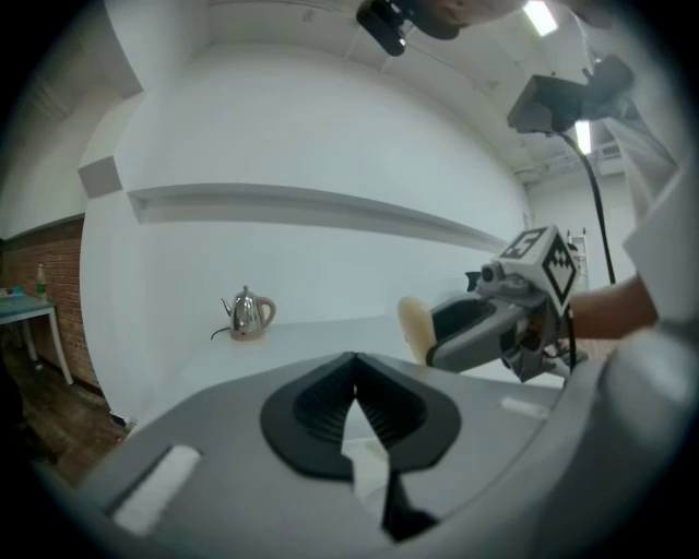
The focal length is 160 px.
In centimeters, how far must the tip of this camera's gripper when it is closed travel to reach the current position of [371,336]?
64.8

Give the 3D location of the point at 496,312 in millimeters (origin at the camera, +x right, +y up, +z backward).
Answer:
(128, -32, -113)

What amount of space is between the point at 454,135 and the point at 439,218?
1044mm

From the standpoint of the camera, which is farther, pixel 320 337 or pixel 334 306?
pixel 334 306

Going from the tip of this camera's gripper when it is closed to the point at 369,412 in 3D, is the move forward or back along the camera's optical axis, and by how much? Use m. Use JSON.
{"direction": "back", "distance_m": 0.027}

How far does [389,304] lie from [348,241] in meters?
0.46

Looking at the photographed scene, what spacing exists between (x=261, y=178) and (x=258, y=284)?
496mm

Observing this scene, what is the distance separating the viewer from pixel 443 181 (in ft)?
3.35

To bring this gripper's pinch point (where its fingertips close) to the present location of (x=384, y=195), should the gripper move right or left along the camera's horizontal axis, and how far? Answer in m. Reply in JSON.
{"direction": "right", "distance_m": 0.191}

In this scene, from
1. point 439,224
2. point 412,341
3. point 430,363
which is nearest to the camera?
point 430,363

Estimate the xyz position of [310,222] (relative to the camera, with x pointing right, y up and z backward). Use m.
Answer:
(-0.197, 0.285, -0.836)

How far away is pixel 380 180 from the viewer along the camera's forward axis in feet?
2.70

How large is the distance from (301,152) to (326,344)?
2.891ft

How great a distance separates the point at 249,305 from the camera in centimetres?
64.0

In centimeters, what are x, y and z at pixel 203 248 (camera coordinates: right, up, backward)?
(-70.7, 13.7, -65.4)

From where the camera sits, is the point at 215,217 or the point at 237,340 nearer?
the point at 237,340

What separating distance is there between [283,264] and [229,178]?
1.554 feet

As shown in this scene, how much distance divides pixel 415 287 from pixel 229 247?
1134 mm

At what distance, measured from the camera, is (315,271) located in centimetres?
85.4

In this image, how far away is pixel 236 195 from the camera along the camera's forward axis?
0.69 meters

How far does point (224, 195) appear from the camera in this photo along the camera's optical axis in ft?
2.19

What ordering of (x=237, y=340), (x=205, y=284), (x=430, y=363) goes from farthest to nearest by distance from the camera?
1. (x=205, y=284)
2. (x=237, y=340)
3. (x=430, y=363)

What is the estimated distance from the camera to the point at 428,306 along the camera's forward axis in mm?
1144

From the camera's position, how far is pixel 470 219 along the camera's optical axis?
1124 millimetres

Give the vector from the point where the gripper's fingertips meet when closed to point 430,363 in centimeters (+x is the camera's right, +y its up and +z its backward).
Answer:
(5.8, -1.6, -0.5)

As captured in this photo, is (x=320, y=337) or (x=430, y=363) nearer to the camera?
(x=430, y=363)

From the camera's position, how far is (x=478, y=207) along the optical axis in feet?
3.92
